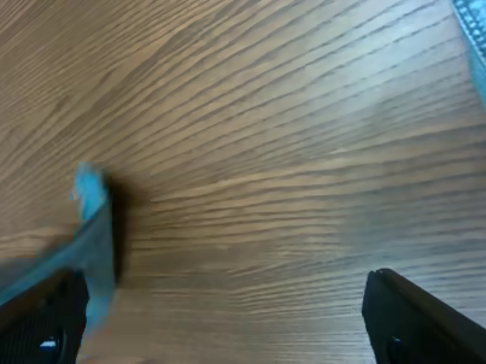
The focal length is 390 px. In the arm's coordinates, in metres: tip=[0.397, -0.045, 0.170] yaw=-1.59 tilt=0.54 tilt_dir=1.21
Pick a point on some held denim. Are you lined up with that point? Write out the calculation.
Held denim: pixel (92, 236)
Spot straight below the gripper: (365, 138)
Error right in the picture ≈ -0.244 m
Error up in the picture ≈ -0.127 m
Picture right, in the arm's axes = (cos(yaw), sin(yaw)) = (cos(-1.59), sin(-1.59)) = (-0.019, -1.000)
Picture up, in the arm's axes = (-sin(yaw), cos(yaw)) = (1.000, -0.019)
Move = error right × picture right + error up × picture up = -0.244 × (-0.019, -1.000) + (-0.127) × (1.000, -0.019) = (-0.122, 0.246) m
New position = tip + move = (0.397, -0.045) + (-0.122, 0.246) = (0.275, 0.201) m
Length of the move = √((-0.122)² + 0.246²) = 0.275 m
Lined up (within 0.02 m)? 0.275 ≥ 0.02, so no
